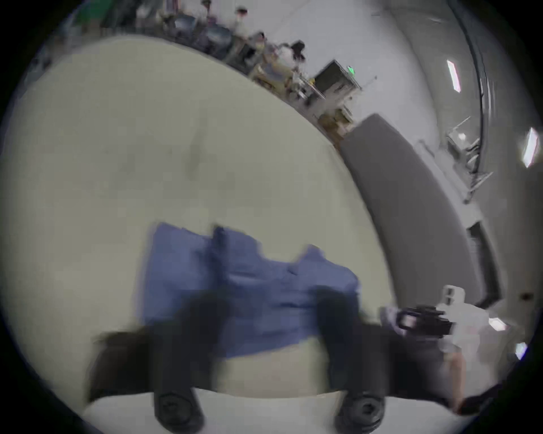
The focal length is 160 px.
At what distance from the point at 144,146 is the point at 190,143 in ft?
0.33

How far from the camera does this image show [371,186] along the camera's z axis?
90.1 centimetres

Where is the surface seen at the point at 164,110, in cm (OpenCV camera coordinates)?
(-24.8, -25.0, 26.1)

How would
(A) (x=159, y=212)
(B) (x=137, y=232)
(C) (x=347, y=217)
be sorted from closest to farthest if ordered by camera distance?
1. (B) (x=137, y=232)
2. (A) (x=159, y=212)
3. (C) (x=347, y=217)

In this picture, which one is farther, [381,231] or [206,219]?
[381,231]

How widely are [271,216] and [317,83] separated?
6.98m

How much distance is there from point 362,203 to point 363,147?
1.482 feet

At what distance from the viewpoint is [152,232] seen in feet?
0.58

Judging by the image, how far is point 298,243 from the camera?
376 mm

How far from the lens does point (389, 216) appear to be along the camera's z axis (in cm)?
75.4

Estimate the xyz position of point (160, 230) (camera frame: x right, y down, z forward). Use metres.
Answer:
(-0.153, 0.018, 0.186)

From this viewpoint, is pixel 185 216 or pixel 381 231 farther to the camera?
pixel 381 231

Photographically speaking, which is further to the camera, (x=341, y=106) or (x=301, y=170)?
(x=341, y=106)

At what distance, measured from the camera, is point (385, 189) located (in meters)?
0.82

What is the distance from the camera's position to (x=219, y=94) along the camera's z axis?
1.481 ft

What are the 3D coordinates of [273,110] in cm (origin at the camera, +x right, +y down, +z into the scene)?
(0.9, -58.0, 74.6)

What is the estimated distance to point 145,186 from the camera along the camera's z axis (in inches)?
7.57

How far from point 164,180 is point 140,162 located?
55 mm

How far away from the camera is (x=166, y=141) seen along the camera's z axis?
243mm

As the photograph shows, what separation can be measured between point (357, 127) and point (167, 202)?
1.47m

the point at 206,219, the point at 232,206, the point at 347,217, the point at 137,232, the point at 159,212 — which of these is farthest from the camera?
the point at 347,217

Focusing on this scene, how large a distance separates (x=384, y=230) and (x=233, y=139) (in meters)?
0.87

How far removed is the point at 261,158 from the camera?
0.43 metres
